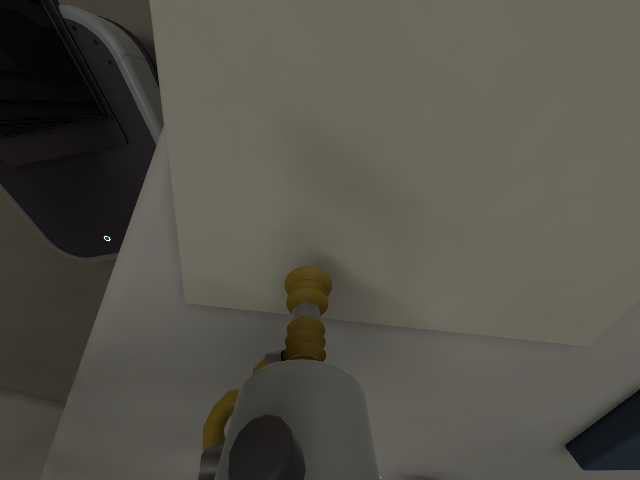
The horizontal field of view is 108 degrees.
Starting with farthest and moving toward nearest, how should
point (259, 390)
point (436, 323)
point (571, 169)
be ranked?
point (436, 323), point (571, 169), point (259, 390)

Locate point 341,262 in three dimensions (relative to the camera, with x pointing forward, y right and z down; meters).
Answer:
(0.157, 0.014, 0.015)

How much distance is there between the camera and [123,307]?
0.180m

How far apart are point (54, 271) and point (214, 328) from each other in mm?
1376

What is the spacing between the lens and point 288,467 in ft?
0.126

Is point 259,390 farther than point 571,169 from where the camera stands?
No

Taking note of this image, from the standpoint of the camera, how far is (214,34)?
9.8 centimetres

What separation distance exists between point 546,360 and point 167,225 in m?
0.357

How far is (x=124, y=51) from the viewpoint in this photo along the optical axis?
1.617 ft

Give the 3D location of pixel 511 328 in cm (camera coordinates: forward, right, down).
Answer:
(19.5, 16.0, 7.4)

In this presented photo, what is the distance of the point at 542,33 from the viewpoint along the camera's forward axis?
0.334 ft

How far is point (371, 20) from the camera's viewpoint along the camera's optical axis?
98mm

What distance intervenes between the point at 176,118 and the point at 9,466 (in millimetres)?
2364

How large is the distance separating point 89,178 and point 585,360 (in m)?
0.980

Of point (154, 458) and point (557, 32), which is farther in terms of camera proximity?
point (154, 458)

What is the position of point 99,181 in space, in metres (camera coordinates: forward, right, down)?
(0.609, -0.575, -0.152)

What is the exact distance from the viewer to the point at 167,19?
95 millimetres

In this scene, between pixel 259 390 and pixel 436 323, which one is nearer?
pixel 259 390

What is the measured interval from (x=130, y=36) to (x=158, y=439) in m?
0.793

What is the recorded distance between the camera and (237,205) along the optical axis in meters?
0.135

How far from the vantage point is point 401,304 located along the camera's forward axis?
0.582 feet

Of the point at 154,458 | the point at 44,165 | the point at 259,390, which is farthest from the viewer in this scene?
the point at 44,165

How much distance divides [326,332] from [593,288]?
0.679 ft
